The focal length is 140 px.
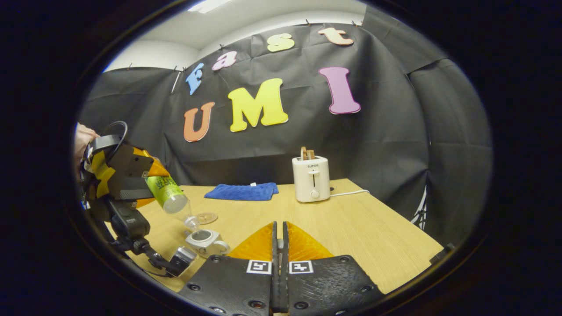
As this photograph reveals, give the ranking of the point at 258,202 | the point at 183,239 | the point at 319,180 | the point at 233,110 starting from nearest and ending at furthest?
the point at 183,239 < the point at 319,180 < the point at 258,202 < the point at 233,110

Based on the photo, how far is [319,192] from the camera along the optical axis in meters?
0.450

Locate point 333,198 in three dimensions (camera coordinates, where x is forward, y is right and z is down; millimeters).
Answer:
(469, 187, 150)

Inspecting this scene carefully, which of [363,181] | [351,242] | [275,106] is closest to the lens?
[351,242]

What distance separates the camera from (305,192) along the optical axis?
1.510 ft

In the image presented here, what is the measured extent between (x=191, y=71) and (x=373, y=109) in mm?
1566

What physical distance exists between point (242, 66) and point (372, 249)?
1.184m

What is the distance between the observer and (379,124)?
20.66 inches

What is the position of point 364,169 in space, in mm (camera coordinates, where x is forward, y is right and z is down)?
(604, 403, 44)

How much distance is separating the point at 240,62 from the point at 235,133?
644mm

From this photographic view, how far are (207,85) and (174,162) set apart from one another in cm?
75.8

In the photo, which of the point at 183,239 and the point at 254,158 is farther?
the point at 254,158

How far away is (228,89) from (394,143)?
104.0 cm

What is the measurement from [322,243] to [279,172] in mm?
522

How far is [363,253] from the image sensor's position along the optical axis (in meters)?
0.164

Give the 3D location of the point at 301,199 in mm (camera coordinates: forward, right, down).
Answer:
(468, 68, 149)

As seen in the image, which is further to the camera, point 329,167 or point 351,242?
point 329,167

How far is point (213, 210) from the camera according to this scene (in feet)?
1.465

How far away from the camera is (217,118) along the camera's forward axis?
31.35 inches

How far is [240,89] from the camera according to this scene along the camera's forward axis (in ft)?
2.439

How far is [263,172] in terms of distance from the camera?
744 millimetres

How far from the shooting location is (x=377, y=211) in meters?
0.296
